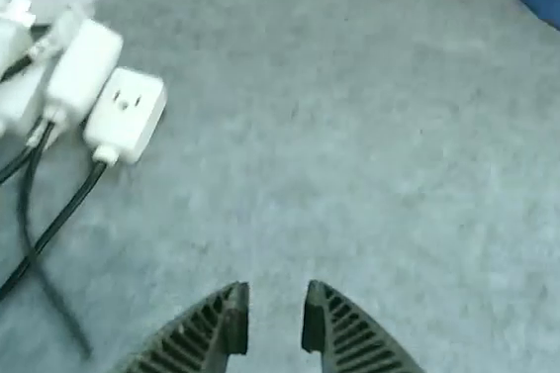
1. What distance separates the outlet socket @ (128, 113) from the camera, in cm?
22.9 centimeters from the camera.
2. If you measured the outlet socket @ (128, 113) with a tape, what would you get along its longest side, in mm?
I make the outlet socket @ (128, 113) about 44 millimeters.
